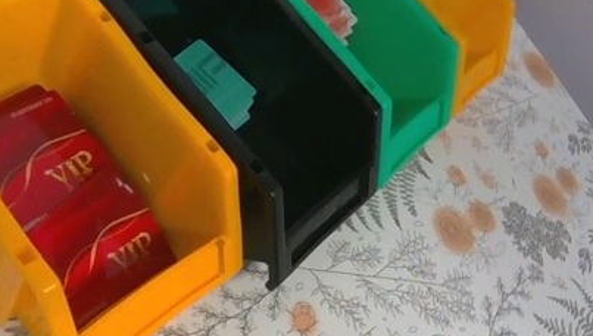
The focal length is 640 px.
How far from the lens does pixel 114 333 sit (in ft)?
0.934

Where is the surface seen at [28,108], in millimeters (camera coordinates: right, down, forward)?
(-150, -34, 347)

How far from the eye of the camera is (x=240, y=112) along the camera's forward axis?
43.4cm

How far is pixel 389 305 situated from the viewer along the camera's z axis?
0.438m

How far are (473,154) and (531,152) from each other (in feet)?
0.279

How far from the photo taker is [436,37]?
1.623ft

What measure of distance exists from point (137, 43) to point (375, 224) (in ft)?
0.732

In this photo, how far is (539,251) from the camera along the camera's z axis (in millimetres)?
559

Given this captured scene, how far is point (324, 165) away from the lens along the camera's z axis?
43.8cm

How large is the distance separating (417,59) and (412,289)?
0.577 ft

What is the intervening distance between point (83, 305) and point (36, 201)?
0.195ft

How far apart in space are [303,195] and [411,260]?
99mm

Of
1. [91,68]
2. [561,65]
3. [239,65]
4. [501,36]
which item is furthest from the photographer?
[561,65]

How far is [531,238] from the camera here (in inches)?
22.18

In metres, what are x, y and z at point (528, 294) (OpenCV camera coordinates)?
(0.185, 0.102, 0.522)

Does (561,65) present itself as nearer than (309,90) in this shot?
No

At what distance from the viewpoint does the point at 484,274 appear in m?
0.506

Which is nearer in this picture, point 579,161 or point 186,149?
point 186,149

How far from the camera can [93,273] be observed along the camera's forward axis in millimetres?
324

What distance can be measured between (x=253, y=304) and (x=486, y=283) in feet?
0.690

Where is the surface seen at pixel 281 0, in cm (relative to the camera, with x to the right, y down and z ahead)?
(-1.1, -10.3, 41.4)

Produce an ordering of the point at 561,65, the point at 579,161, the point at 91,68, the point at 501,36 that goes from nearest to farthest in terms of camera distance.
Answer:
the point at 91,68
the point at 501,36
the point at 579,161
the point at 561,65

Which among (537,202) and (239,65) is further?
(537,202)
